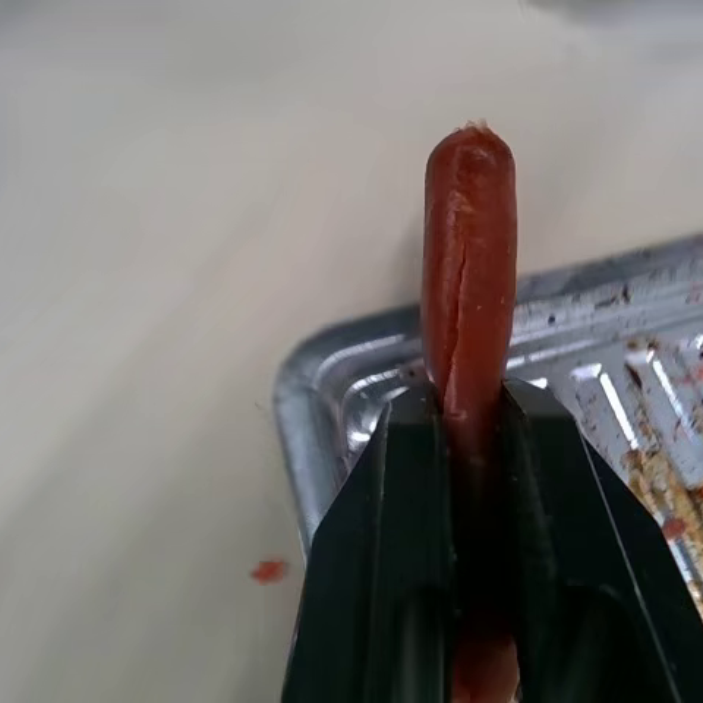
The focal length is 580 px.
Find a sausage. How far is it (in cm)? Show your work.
Pixel: (470, 218)
Endpoints: (422, 295), (514, 298)
Span in pixels = sqrt((514 - 422)**2 + (298 - 295)**2) = 92 px
Actual span ~ 1.4 cm
Distance from the camera = focal length * actual span / span in pixels = 580 * 1.4 / 92 = 8.8 cm
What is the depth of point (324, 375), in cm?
11.2
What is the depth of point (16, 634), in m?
0.096
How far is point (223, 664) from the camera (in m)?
0.094
